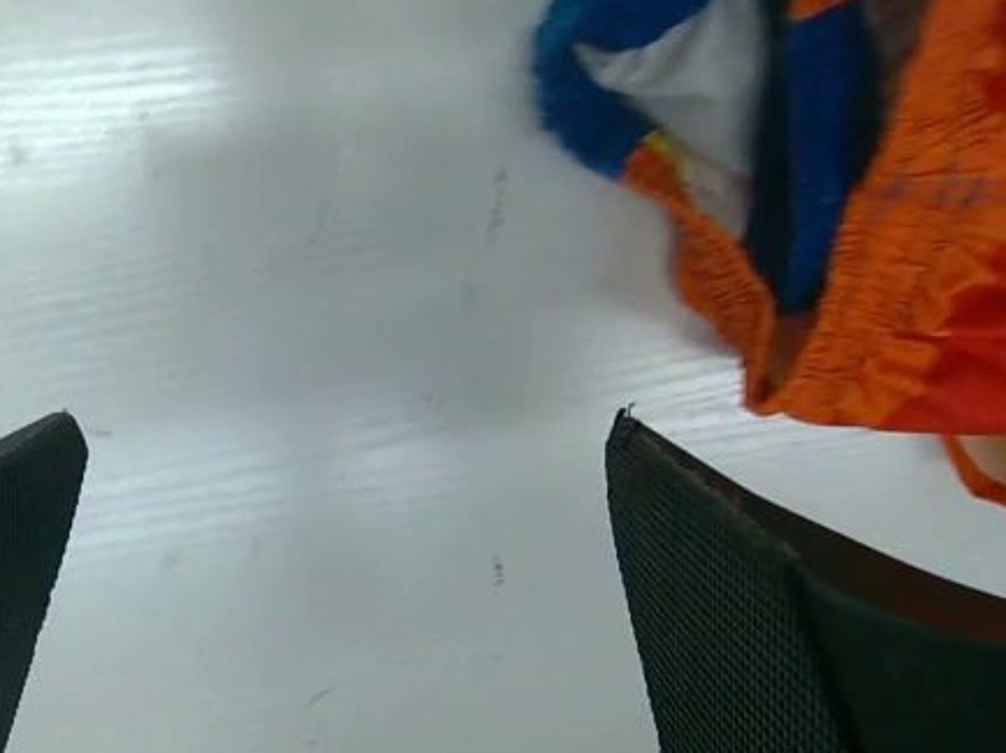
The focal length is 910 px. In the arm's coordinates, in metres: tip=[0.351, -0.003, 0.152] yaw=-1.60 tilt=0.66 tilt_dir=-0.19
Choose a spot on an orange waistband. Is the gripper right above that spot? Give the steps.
Orange waistband: at (967, 112)
Going straight down, the gripper lands at: (304, 279)
Offset right in the image: about 0.157 m
Offset up in the image: about 0.052 m
Image right, in the arm's axes = (cos(yaw), sin(yaw)) = (cos(-1.60), sin(-1.60)) = (-0.029, -1.000)
Image up, in the arm's axes = (-sin(yaw), cos(yaw)) = (1.000, -0.029)
Move = offset right * image right + offset up * image up = 0.157 * (-0.029, -1.000) + 0.052 * (1.000, -0.029) = (0.047, -0.159) m
Target = tip + move = (0.351, -0.003) + (0.047, -0.159) = (0.398, -0.162) m
Length of the move = sqrt(0.047^2 + (-0.159)^2) = 0.166 m
Lined up (within 0.02 m)? 0.166 >= 0.02, so no
